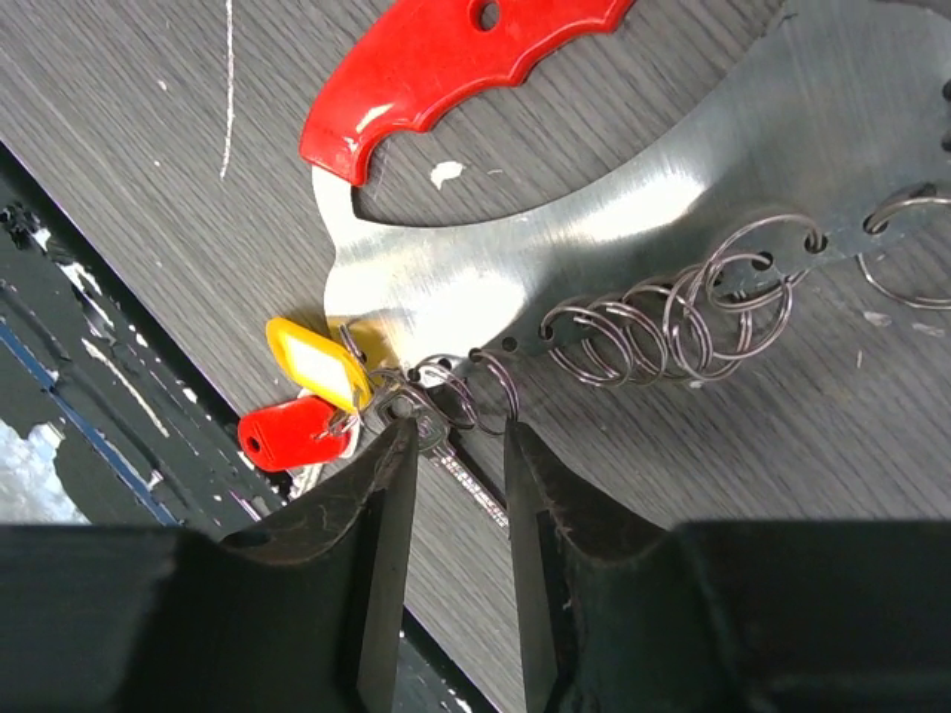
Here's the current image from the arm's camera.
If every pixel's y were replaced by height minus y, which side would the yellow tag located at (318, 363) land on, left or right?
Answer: left
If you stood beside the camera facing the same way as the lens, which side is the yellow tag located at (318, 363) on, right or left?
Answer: left
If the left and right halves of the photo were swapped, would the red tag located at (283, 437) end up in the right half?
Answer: yes
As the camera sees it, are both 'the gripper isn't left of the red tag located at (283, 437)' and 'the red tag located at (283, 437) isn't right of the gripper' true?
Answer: yes
